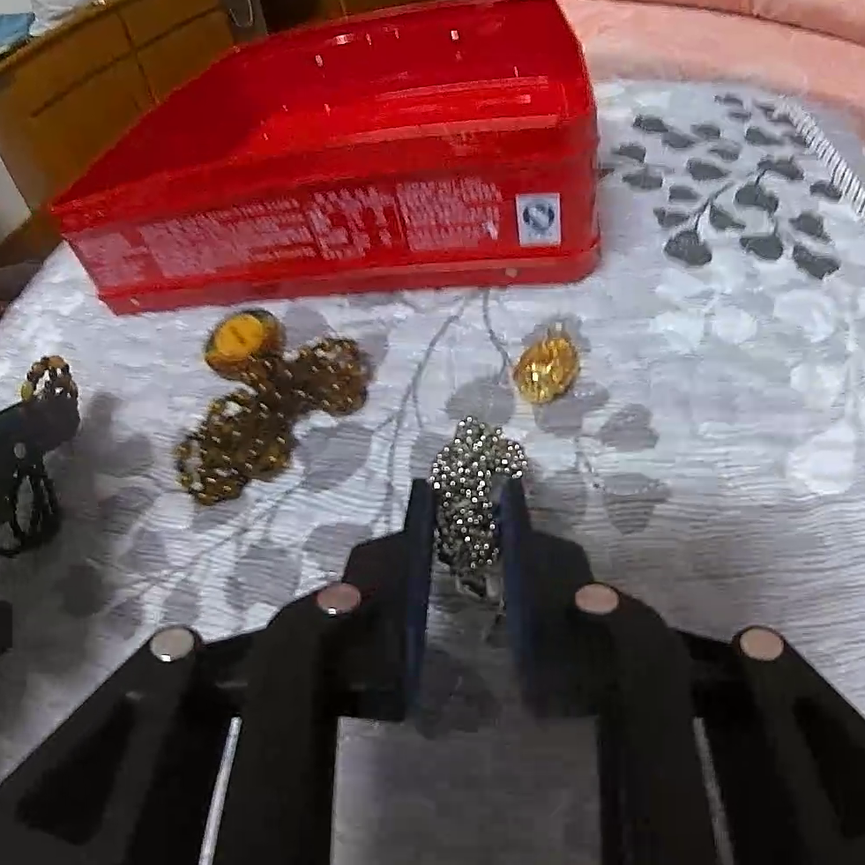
Input: I'd like to know the width of the gold pendant at <549, 366>. Use inches.
Output: The gold pendant at <549, 366>: about 1.0 in.
Input: Could you tell me how far apart the gold pendant at <549, 366> and the patterned cloth at <794, 434> really are (inches)?
Output: Approximately 3.3 in.
